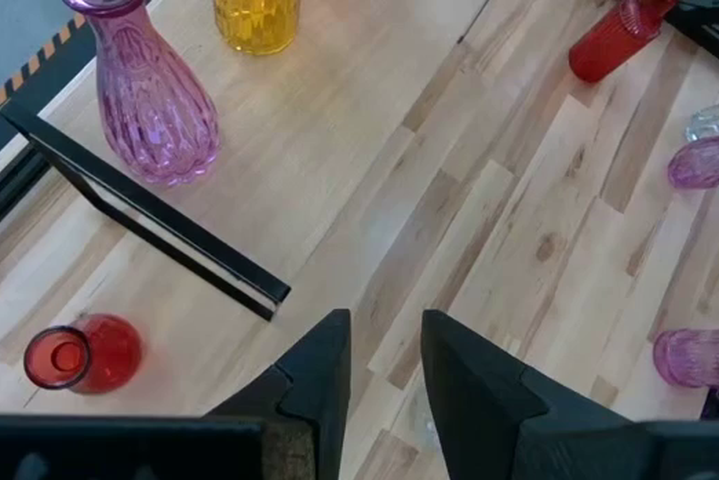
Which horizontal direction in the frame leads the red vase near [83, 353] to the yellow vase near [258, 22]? Right
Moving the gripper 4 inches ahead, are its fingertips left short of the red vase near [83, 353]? Yes
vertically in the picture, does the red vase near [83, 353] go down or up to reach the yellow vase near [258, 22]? Up
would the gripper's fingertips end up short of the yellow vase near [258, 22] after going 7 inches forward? Yes
